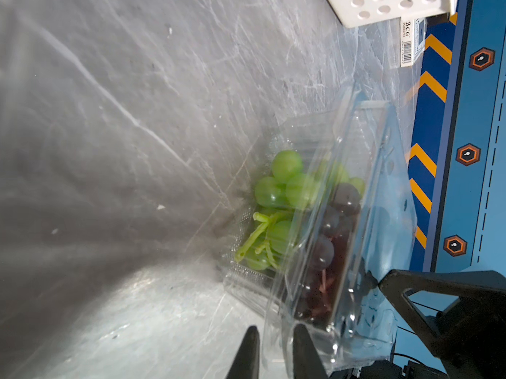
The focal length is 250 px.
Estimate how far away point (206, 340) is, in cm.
13.7
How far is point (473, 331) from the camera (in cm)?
15.8
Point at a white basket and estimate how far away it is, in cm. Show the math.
Position in the image: (362, 4)
Edges: (332, 6), (455, 6)
Span in pixels = 455 - 332 = 123 px
Actual span ≈ 8.6 cm
Depth = focal length × actual span / span in pixels = 250 × 8.6 / 123 = 17.5 cm
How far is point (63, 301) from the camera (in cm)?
8.4
